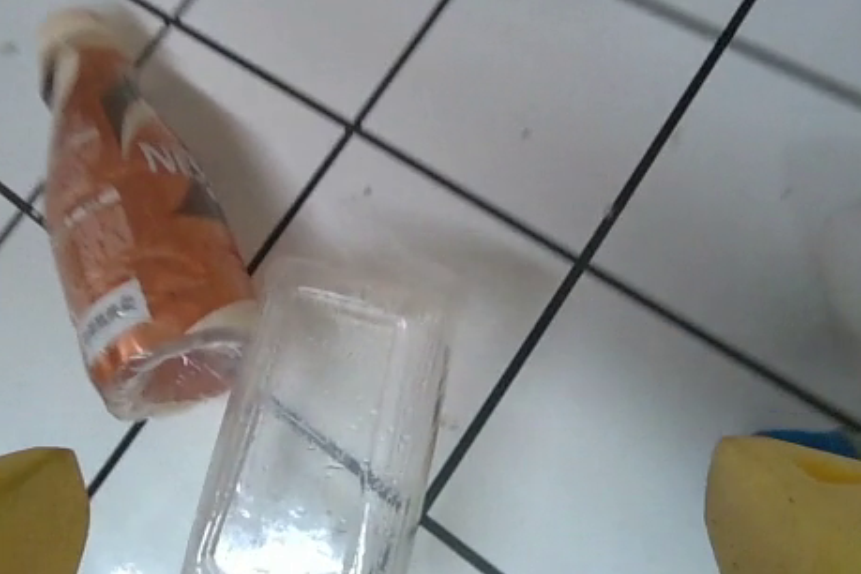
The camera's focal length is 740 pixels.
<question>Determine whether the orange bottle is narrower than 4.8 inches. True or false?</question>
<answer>true</answer>
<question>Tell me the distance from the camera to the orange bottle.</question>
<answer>~8.9 inches</answer>
